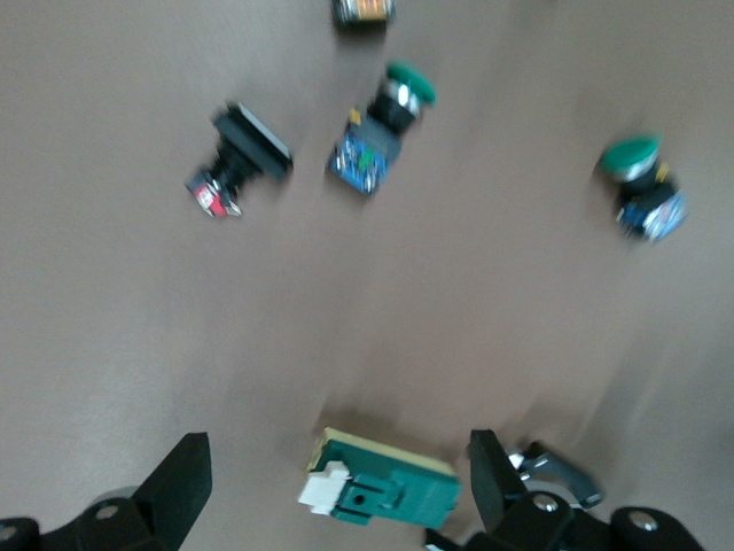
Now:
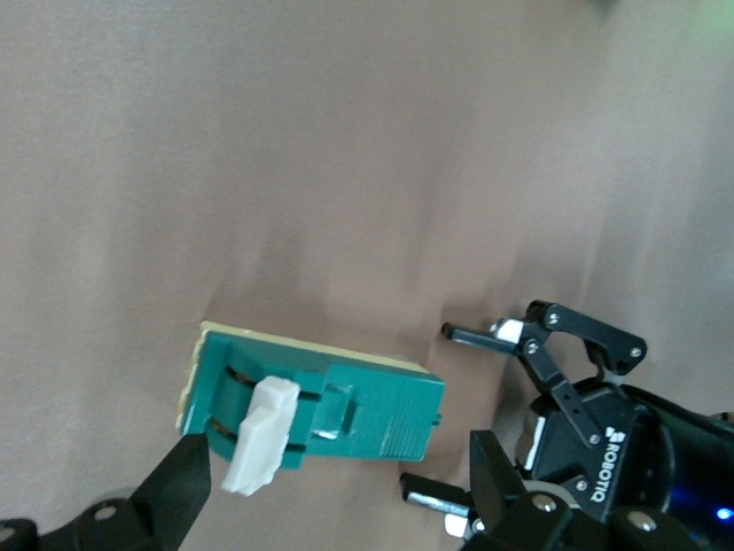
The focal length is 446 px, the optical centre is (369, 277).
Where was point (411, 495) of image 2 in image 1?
[428, 545]
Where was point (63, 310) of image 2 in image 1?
[260, 414]
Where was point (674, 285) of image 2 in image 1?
[666, 433]
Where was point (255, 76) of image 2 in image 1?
[379, 299]
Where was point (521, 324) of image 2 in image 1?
[522, 457]
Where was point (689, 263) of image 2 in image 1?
[683, 418]
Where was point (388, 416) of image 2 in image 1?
[421, 501]
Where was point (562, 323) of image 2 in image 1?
[548, 465]
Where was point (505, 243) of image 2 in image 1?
[524, 396]
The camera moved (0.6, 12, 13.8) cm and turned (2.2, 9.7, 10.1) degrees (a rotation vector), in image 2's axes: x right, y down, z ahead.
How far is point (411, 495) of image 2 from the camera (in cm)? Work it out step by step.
In image 1: (428, 545)
Lens distortion: small
Corrected for the turn = (428, 545) rotated by (-2.2, -9.7, -10.1) degrees = (401, 556)
Parallax in y = 556 - 495 = 61 px
Pixels from centre = 556 - 277 = 279 px
Depth = (focal length * move down - pixels from centre * move ahead) / parallax = (446 * 12 - 279 * 13.8) / 61 = (5352 - 3850.2) / 61 = 1501.8 / 61 = 24.6 cm
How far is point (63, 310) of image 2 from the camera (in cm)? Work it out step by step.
In image 1: (260, 414)
Lens distortion: small
Corrected for the turn = (260, 414) rotated by (-2.2, -9.7, -10.1) degrees = (204, 466)
Parallax in y = 466 - 310 = 156 px
Pixels from centre = 466 - 277 = 189 px
Depth = (focal length * move down - pixels from centre * move ahead) / parallax = (446 * 12 - 189 * 13.8) / 156 = (5352 - 2608.2) / 156 = 2743.8 / 156 = 17.6 cm
